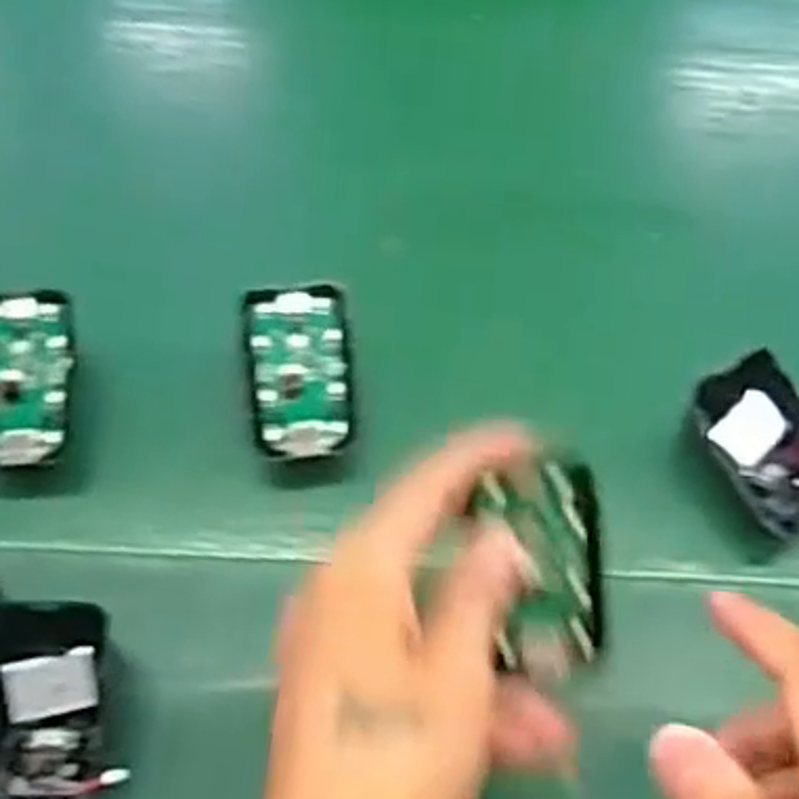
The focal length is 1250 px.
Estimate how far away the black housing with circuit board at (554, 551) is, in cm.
40.1
